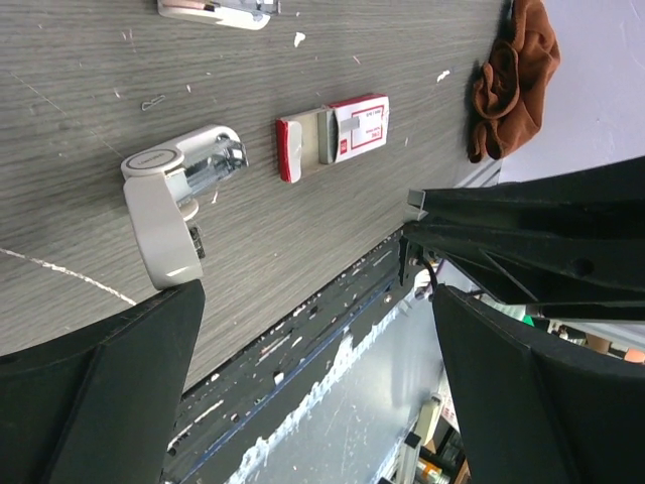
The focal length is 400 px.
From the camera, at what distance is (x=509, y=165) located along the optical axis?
71.8cm

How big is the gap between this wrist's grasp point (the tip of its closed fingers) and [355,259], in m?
0.228

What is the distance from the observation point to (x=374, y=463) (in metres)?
0.646

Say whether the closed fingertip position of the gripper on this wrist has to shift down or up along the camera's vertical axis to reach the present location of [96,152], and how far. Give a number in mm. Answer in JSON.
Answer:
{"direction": "up", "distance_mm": 54}

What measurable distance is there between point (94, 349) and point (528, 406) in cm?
9.0

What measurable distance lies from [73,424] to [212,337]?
180 mm

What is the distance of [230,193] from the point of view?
225 mm

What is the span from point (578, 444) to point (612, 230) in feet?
0.506

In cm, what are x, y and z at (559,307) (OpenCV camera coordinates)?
(12.7, 3.4, 20.9)

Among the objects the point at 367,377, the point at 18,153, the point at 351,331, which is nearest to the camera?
the point at 18,153

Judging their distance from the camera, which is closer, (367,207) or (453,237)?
(453,237)

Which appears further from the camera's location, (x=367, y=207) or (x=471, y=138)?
(x=471, y=138)

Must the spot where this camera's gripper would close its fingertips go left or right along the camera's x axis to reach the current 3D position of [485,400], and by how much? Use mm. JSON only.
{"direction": "right", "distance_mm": 44}

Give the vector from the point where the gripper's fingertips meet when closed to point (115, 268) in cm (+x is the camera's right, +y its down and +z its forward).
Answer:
(-9.4, -0.5, 3.2)

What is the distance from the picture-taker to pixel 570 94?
61.2cm

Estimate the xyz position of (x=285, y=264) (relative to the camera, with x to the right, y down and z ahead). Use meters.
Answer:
(-0.027, 0.015, 0.288)

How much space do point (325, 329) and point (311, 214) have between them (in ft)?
0.408

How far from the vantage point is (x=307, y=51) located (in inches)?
9.48

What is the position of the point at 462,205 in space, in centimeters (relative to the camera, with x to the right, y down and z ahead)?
(7.1, -2.0, 20.1)

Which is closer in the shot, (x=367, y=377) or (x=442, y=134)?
(x=442, y=134)

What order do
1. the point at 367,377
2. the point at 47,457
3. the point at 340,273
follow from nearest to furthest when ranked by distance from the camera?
the point at 47,457 → the point at 340,273 → the point at 367,377

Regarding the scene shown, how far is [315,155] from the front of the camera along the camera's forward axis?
0.275 meters

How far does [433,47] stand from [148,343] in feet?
1.237

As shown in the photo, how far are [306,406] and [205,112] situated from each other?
293 mm

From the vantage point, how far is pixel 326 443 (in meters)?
0.446

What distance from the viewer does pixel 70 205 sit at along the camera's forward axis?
15.8cm

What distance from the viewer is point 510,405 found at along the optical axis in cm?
8.8
